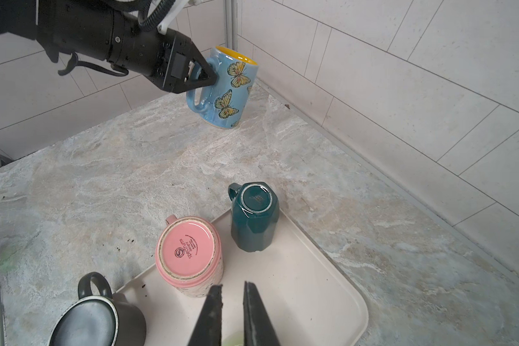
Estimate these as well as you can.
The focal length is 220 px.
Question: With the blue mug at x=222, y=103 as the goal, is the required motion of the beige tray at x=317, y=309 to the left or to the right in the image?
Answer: left

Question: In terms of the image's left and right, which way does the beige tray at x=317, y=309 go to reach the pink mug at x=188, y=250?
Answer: left

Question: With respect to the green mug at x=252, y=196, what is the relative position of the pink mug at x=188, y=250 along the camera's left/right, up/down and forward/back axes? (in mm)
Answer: left by 88, then down by 61, then back by 42

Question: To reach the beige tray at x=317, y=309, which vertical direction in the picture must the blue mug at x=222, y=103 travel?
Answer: down

